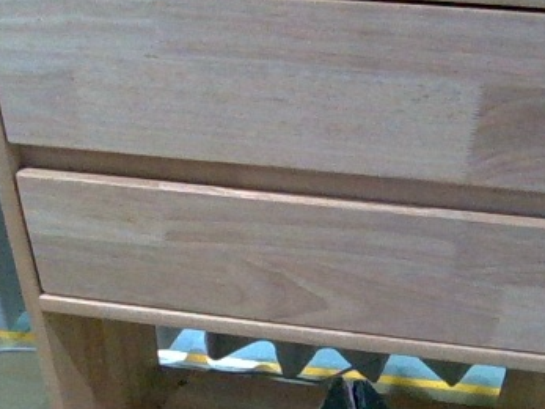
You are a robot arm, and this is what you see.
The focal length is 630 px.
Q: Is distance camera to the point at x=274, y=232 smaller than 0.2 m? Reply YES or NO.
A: NO
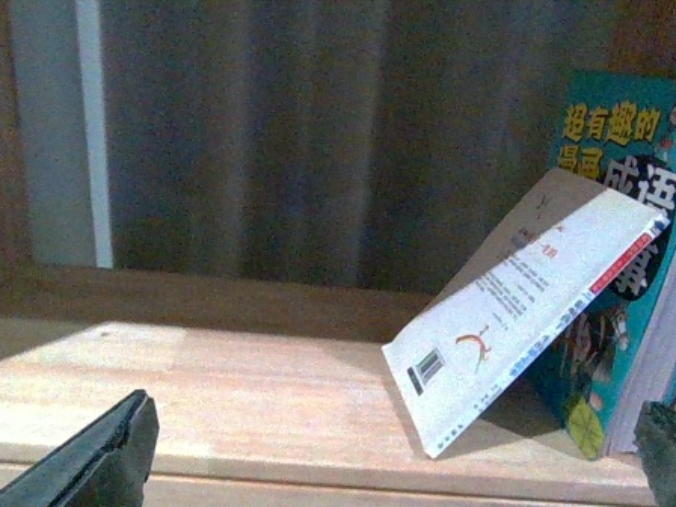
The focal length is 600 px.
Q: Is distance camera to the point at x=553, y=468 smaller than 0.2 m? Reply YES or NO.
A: NO
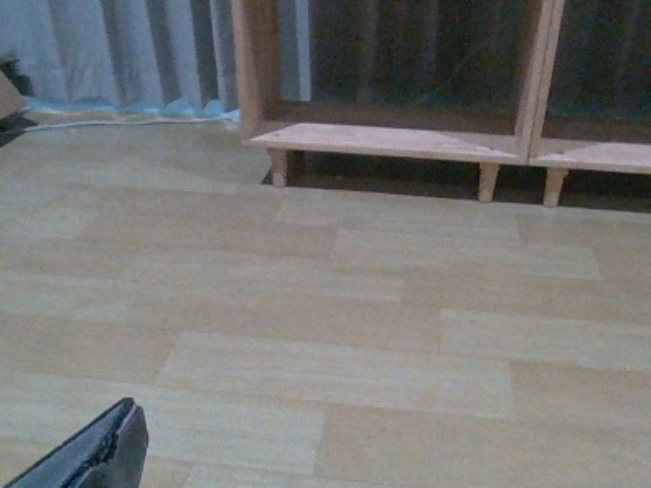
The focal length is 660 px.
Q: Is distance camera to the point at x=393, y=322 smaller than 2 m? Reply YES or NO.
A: YES
